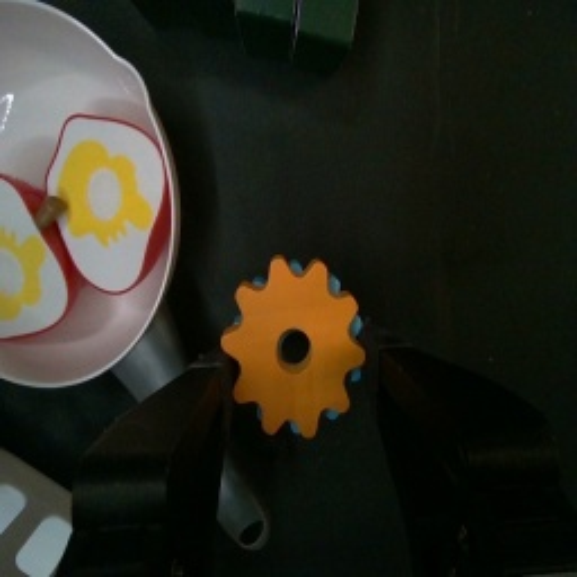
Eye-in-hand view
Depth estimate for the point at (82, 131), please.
14.6 centimeters
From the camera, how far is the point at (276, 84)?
16.4 centimeters
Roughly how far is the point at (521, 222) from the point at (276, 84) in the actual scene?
13.2 centimeters
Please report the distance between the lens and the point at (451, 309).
18.5 centimeters
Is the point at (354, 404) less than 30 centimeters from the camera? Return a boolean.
true
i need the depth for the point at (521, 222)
17.6 centimeters
